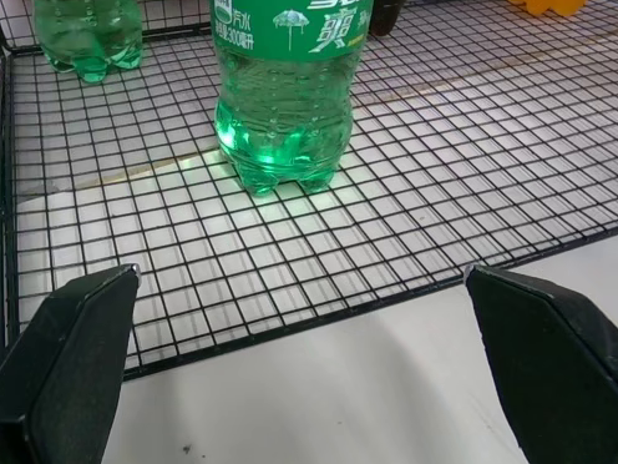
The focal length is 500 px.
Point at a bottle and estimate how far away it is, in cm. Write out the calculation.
Location: (87, 25)
Endpoints: (35, 23), (134, 3)
Size in the image = sqrt((134 - 35)**2 + (23 - 3)**2) = 101 px
True size ~ 5.7 cm
Distance from the camera = focal length * true size / size in the image = 500 * 5.7 / 101 = 28.2 cm
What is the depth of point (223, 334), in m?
0.178
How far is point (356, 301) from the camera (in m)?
0.189
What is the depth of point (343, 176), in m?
0.244
